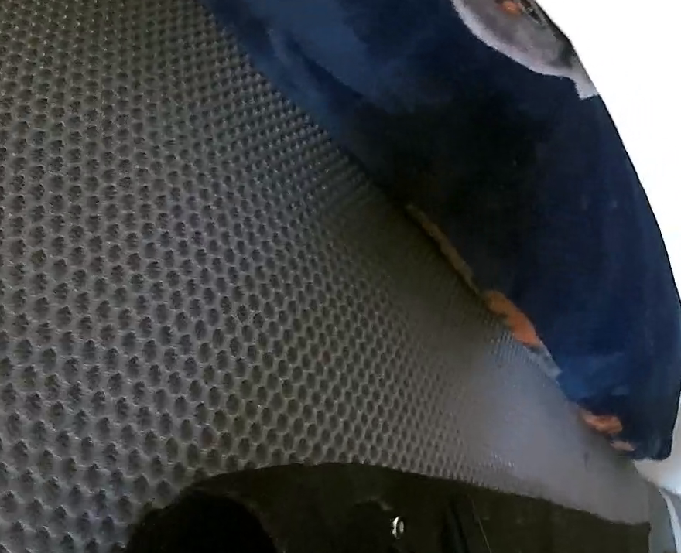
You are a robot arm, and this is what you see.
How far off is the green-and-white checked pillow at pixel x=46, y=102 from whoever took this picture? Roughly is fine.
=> I can't find the green-and-white checked pillow in this picture.
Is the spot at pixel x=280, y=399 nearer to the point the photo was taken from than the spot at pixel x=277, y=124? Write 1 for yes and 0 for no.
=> 1
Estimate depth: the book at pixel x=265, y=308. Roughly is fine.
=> This photo doesn't show any book.
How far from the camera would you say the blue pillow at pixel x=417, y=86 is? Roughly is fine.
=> approximately 6 inches
